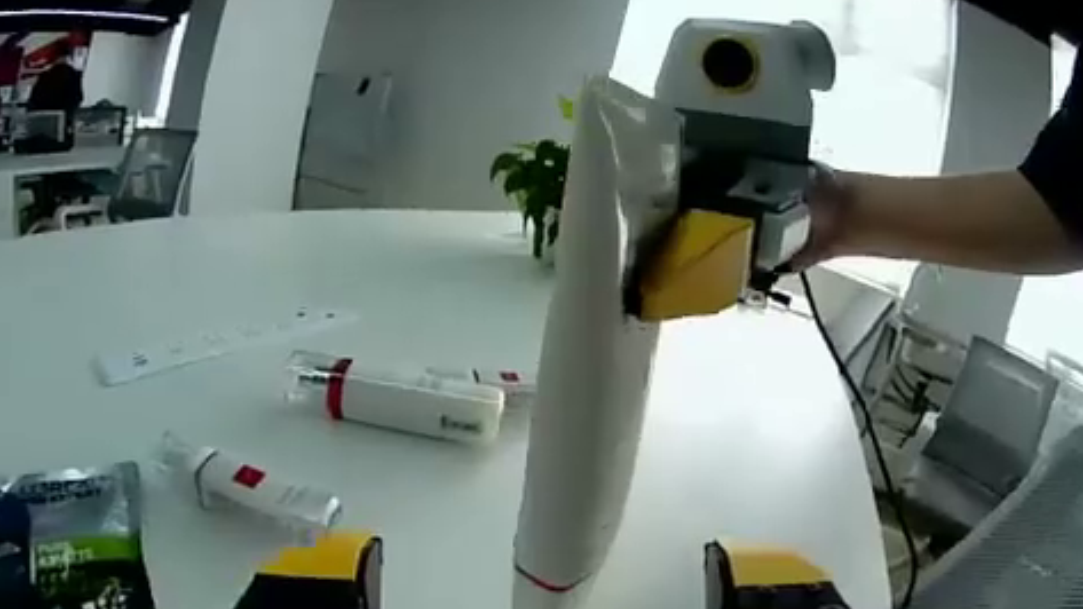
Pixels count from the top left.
> The white squeeze tube @ (415,401) width?
4.6 cm
> What's the straight distance from the power strip @ (140,362) over to the white squeeze tube @ (415,401)?
25.5 cm
